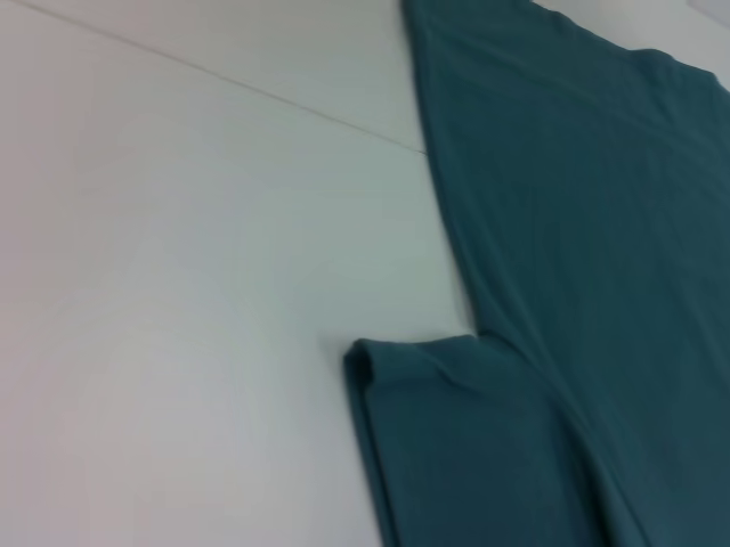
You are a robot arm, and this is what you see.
Depth of the spot at pixel [322, 373] from the viewer?

roughly 25.9 centimetres

Under 31 centimetres from the camera, the spot at pixel [671, 83]?

nope

am i right that the spot at pixel [103, 132] is further from camera than the spot at pixel [408, 150]

nope

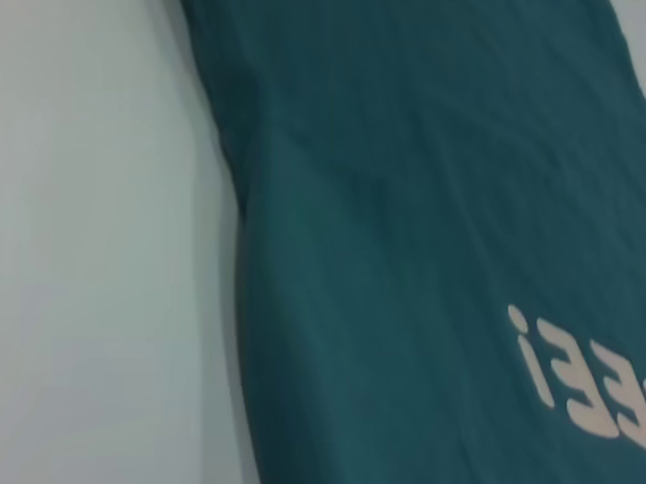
Depth of the spot at pixel [543, 75] from the viewer?

roughly 66.7 centimetres

Under 50 centimetres from the camera, the spot at pixel [551, 385]?

yep

am i right that the spot at pixel [396, 86] is further from camera than the spot at pixel [250, 37]

yep

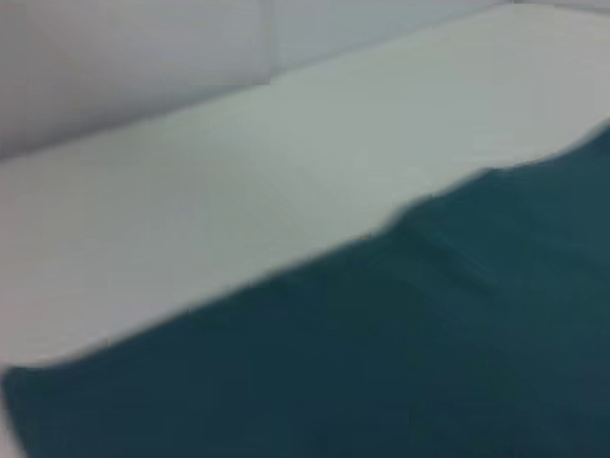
Depth of the spot at pixel [364, 220] from the viewer?

roughly 58.1 centimetres

Under 100 centimetres from the camera, the spot at pixel [490, 258]?

yep

am i right that the spot at pixel [482, 201] is further from camera than the spot at pixel [47, 131]

nope

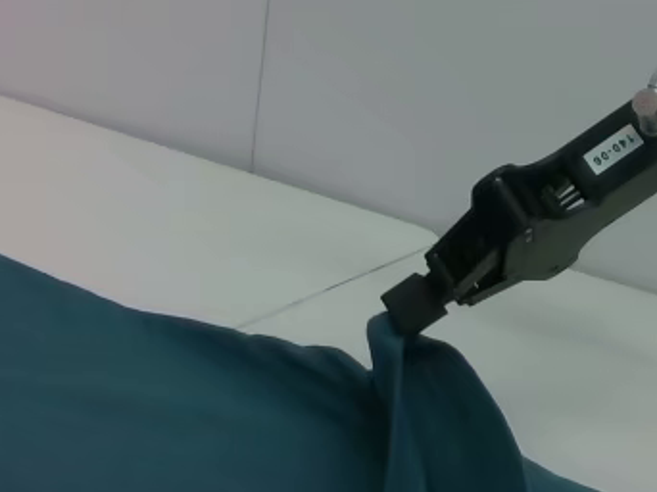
Depth of the spot at pixel [179, 312] from the viewer?

roughly 65.7 centimetres

Under 22 centimetres from the camera, the spot at pixel [204, 410]?

nope

am i right that the spot at pixel [565, 114] is further from camera than the spot at pixel [413, 360]

yep

